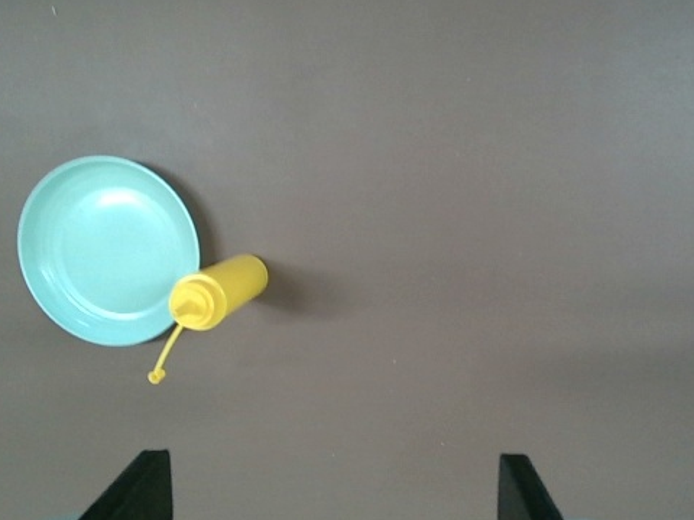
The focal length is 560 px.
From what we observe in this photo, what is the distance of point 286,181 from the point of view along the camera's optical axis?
0.582 metres

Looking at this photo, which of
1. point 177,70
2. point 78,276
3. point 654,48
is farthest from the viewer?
point 78,276

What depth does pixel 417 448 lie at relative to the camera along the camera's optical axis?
23.80 inches

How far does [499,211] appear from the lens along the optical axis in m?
0.556

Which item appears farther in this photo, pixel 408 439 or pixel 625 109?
pixel 408 439

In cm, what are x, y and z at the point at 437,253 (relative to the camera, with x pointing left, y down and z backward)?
(-9.3, -0.7, -57.0)

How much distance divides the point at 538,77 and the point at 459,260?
0.641 feet

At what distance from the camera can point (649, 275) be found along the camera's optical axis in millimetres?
545

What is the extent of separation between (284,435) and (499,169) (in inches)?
14.51

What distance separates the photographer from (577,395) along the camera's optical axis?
1.875 feet

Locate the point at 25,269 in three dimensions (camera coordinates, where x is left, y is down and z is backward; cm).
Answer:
(34.2, 1.0, -61.2)

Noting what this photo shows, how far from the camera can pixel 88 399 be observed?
651mm

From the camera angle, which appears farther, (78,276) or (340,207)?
(78,276)

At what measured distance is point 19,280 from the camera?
64.2cm

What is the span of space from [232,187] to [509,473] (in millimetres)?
501

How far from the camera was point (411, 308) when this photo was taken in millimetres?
583

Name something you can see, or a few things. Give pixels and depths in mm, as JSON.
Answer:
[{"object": "yellow squeeze bottle", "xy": [217, 292], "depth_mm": 460}, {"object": "mint-green plate", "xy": [107, 250], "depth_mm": 615}]

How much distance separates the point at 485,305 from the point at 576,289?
0.306 ft
